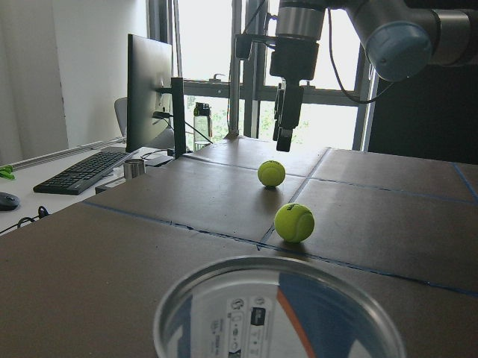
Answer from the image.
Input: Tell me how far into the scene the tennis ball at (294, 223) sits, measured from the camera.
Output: Around 57 centimeters.
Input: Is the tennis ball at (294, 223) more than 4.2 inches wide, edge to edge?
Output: No
